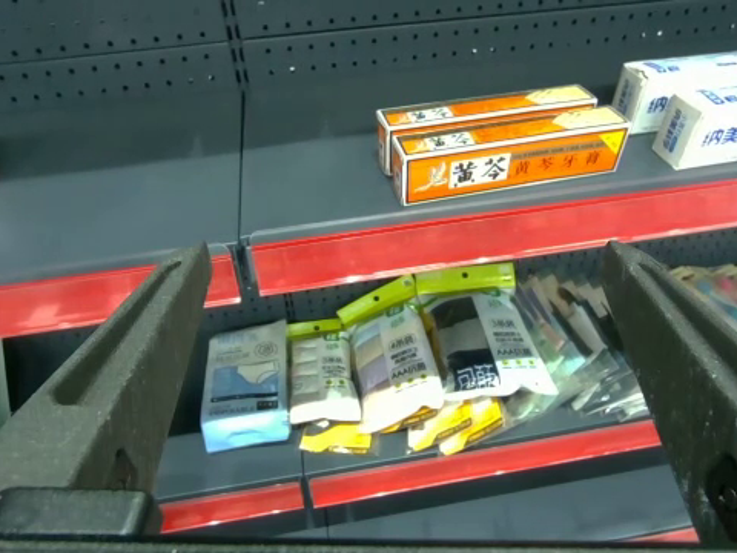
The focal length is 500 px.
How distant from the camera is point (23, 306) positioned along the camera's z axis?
377mm

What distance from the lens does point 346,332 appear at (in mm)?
865

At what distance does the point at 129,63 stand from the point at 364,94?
26.4 cm

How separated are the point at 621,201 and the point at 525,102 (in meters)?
0.122

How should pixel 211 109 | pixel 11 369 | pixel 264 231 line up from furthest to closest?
1. pixel 11 369
2. pixel 211 109
3. pixel 264 231

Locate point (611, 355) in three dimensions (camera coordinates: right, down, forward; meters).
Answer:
(0.453, 0.147, 0.937)

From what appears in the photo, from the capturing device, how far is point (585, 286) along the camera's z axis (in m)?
0.979

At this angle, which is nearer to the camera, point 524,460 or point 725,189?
point 725,189

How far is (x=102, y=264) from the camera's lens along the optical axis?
382 millimetres

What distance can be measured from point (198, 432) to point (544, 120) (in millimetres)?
643

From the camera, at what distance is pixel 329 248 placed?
1.337 feet

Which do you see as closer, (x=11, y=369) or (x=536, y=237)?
(x=536, y=237)

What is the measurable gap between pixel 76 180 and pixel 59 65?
0.173 metres

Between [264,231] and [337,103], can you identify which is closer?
[264,231]

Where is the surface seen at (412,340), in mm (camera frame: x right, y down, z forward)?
(72, 102, 813)

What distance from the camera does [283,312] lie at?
861 millimetres

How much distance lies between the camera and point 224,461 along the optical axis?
73.8 cm

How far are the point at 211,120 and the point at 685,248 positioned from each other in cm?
81.7

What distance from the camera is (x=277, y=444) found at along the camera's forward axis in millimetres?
757

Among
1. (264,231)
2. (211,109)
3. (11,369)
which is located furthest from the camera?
(11,369)

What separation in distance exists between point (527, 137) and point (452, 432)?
0.520m

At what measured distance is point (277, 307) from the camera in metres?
0.850

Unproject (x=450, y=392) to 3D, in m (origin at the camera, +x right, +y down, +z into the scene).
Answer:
(0.125, 0.175, 0.762)
